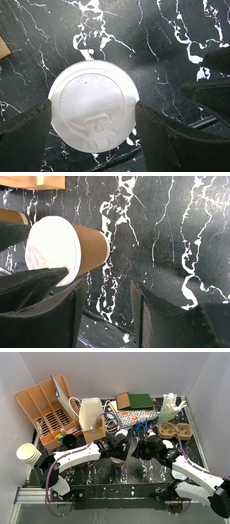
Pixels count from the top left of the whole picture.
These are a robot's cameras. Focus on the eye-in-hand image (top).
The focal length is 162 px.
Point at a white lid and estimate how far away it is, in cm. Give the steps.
Pixel: (92, 103)
Edge pixels: (89, 60), (99, 152)
Apparent span = √((99 - 89)² + (152 - 60)²) = 93 px
Real span ≈ 8.6 cm
Distance from the camera = focal length · real span / apparent span = 162 · 8.6 / 93 = 15.0 cm
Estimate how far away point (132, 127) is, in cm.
15.0
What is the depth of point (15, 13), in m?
0.213
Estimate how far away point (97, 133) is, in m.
0.147
